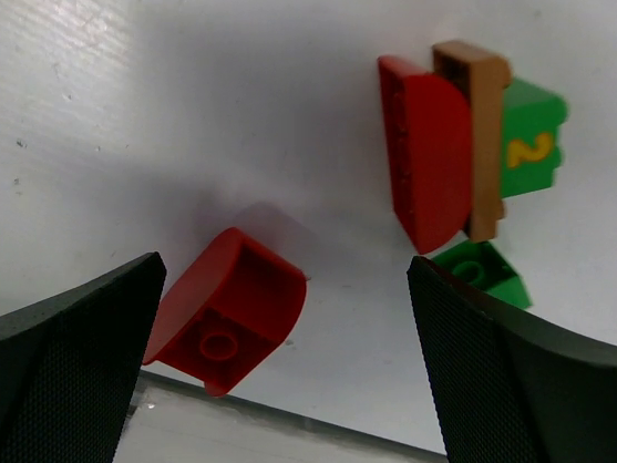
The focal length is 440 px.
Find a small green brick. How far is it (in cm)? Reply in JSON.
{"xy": [475, 264], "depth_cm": 18.0}
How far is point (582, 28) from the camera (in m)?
0.150
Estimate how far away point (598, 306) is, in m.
0.218
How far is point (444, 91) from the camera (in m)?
0.125
